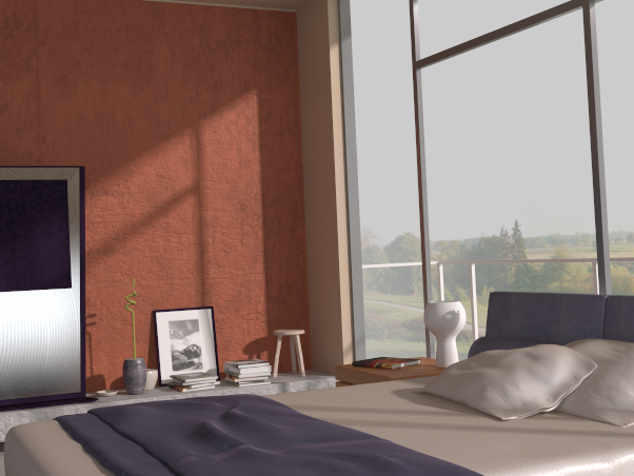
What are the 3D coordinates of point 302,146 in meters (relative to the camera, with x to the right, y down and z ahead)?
(-0.11, -0.73, 7.48)

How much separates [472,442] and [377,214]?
21.2 meters

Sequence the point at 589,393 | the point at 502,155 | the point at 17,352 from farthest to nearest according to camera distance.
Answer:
the point at 502,155
the point at 17,352
the point at 589,393

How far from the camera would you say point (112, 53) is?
6.86 m

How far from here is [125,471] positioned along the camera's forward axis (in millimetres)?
2698

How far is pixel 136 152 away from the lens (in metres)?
6.92

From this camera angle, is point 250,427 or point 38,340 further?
point 38,340

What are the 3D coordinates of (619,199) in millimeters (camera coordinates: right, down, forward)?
(7352, -936, 22581)

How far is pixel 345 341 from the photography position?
22.8ft

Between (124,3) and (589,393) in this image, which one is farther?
(124,3)

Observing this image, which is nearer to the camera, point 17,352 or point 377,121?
point 17,352

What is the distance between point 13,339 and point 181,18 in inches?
107

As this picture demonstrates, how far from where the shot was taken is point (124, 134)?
688 centimetres

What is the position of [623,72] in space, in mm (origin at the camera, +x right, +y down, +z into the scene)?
(7482, -4043, 22559)

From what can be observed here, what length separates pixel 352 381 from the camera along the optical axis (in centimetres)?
500

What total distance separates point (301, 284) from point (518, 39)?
17416 millimetres

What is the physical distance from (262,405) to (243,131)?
3.87 m

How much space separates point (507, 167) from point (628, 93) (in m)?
3.40

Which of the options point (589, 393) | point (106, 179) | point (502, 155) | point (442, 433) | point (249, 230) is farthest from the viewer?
point (502, 155)

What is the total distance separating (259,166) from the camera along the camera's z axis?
732 cm

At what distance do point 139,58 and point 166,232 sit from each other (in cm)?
131

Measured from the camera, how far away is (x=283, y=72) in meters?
7.44

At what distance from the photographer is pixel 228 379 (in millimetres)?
6854
